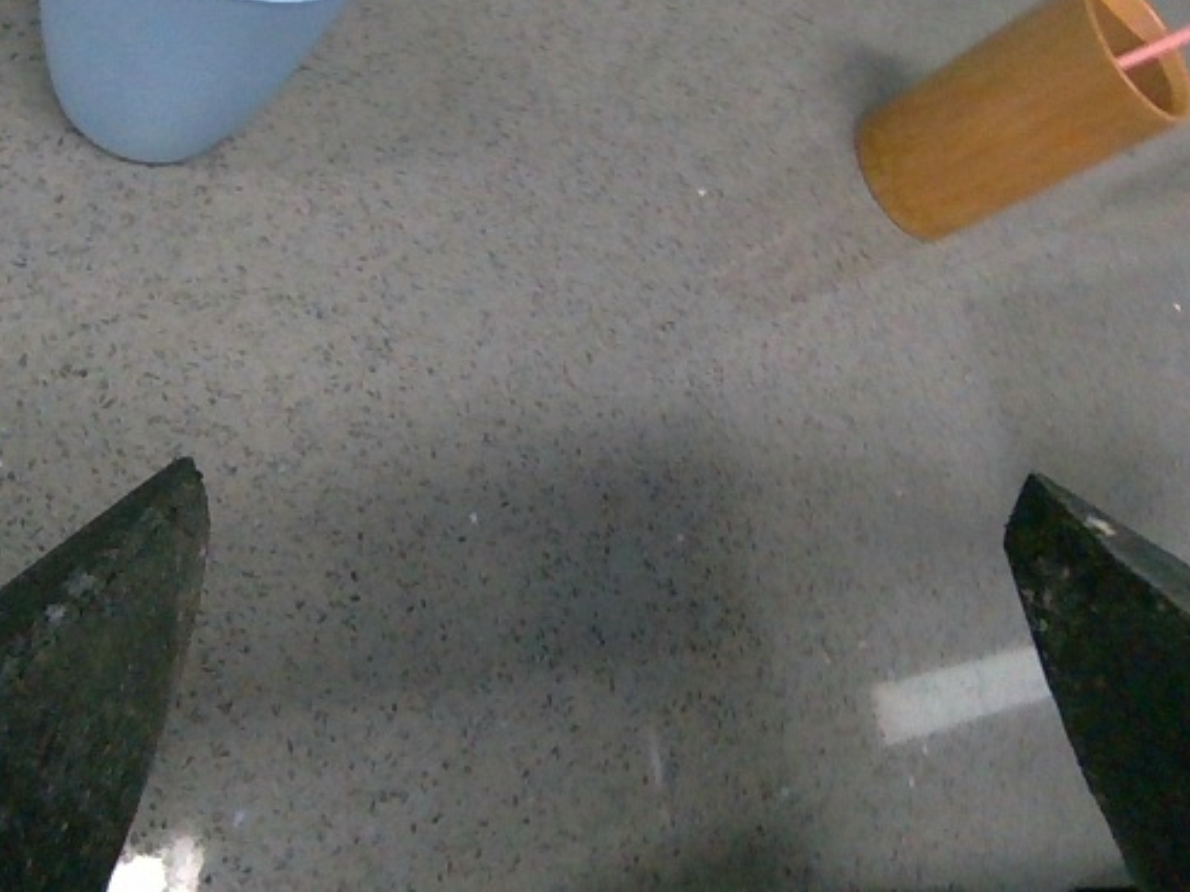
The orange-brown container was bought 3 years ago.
Input: What's the distance to the thing at [1021, 105] from the camera position in inches?
Output: Approximately 16.9 inches.
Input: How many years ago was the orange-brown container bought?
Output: 3 years ago
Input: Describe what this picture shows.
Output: Two dark gripper fingers reach over a speckled grey surface, with part of a smooth blue object at the top left and an orange-brown cylindrical container holding a thin pink stick at the top right.
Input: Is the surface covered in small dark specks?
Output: Yes, the grey surface has many small dark specks.
Input: Give me the width of the thing at [1021, 105], please. [inches]
Output: About 2.9 inches.
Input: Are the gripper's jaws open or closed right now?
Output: They are open.
